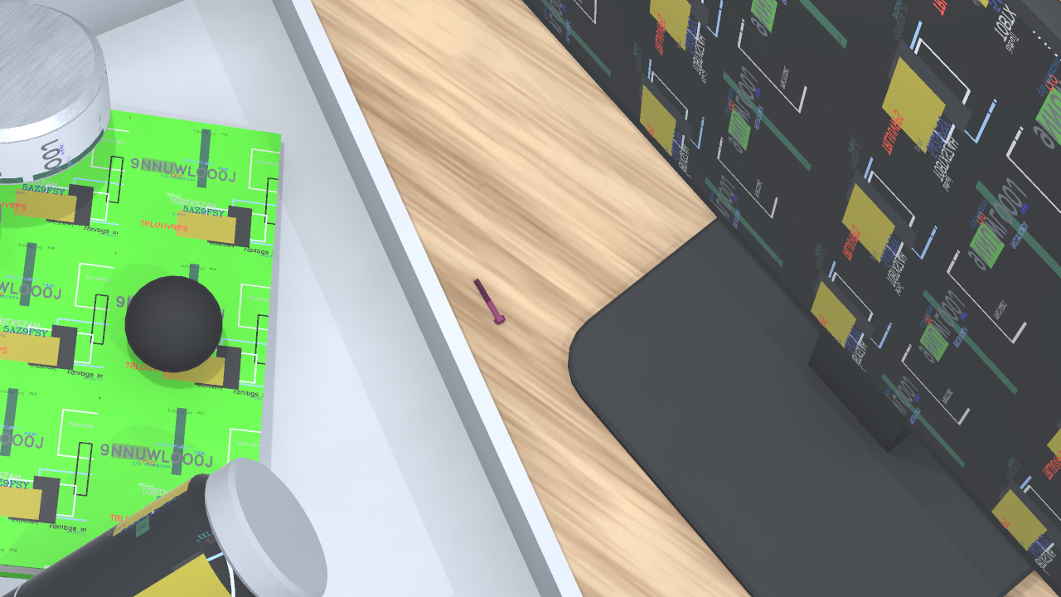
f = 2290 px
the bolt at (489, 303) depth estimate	1.08m
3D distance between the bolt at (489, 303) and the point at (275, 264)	0.10m
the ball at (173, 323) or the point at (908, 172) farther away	the ball at (173, 323)
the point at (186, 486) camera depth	0.91m
